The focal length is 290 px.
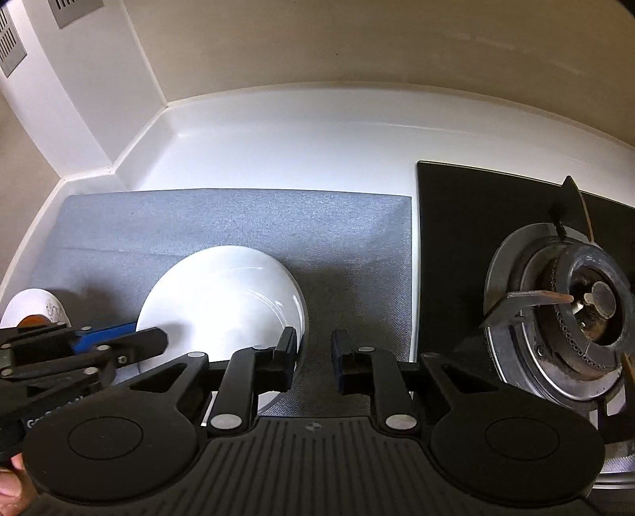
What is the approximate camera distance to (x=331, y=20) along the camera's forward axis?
0.25m

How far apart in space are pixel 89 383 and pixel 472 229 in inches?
11.94

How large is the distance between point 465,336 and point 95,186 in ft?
1.56

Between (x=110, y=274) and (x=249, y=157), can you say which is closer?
(x=110, y=274)

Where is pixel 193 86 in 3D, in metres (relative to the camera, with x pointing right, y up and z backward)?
(-0.177, 0.263, -0.350)

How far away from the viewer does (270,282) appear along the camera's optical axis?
0.16 m

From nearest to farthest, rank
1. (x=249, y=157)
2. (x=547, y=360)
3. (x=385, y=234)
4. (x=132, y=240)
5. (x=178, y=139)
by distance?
(x=547, y=360)
(x=385, y=234)
(x=132, y=240)
(x=249, y=157)
(x=178, y=139)

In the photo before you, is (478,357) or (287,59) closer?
(478,357)

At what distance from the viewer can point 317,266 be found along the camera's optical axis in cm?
24.7

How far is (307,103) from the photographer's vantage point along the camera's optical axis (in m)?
0.34

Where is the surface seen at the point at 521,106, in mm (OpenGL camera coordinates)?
(265, 206, -271)

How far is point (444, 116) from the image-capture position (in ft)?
1.03

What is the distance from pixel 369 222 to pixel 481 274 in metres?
0.11

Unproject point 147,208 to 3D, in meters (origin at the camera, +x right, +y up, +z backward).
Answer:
(-0.200, 0.070, -0.311)

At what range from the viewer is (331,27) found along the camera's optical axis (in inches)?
10.19

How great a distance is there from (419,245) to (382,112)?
0.20 meters

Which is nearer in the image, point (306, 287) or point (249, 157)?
point (306, 287)

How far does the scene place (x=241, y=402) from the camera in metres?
0.06

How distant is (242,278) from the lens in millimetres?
170

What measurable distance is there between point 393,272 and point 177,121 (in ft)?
1.29

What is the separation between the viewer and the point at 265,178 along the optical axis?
322mm

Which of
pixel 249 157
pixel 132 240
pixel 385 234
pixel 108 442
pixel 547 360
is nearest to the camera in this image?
pixel 108 442

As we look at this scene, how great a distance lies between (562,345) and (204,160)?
1.430 feet
